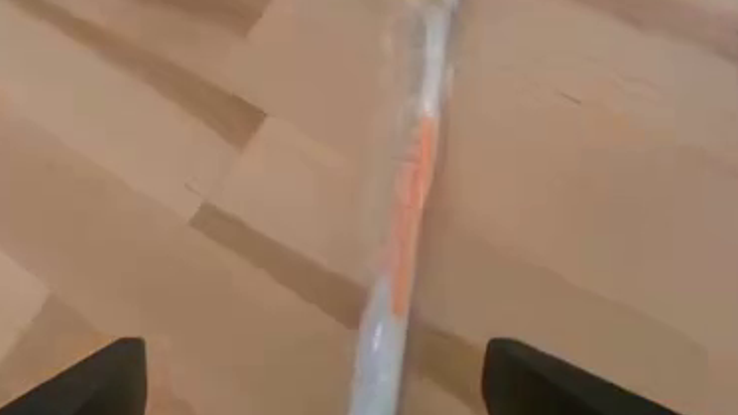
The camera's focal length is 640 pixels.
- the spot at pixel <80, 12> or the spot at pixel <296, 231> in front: The spot at pixel <296, 231>.
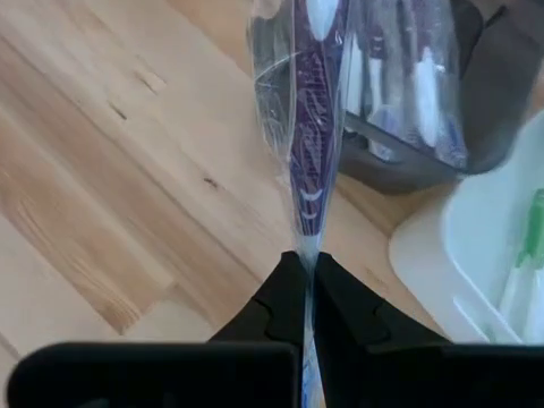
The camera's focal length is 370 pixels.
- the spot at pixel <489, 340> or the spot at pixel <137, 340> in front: The spot at pixel <489, 340>.
